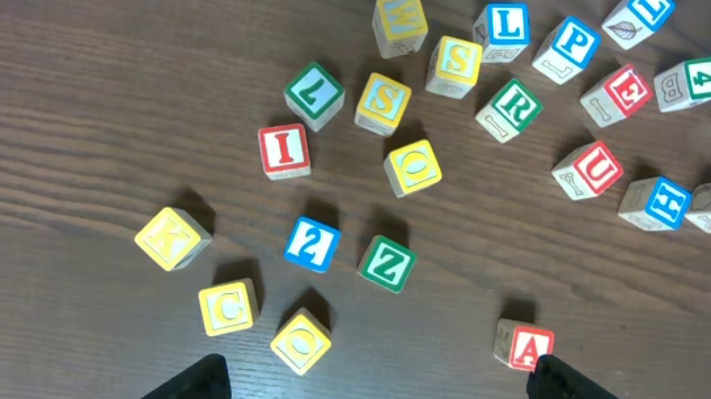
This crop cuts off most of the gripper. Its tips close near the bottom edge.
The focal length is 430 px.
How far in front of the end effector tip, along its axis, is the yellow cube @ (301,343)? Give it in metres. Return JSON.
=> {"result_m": 0.144}
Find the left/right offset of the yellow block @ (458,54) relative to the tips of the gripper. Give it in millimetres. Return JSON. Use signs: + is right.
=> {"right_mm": 57}
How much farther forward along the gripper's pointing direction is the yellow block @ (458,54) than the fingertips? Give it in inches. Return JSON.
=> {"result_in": 9.7}
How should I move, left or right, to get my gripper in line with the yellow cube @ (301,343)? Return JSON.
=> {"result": "left"}
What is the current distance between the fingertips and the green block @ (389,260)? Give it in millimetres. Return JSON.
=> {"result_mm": 189}
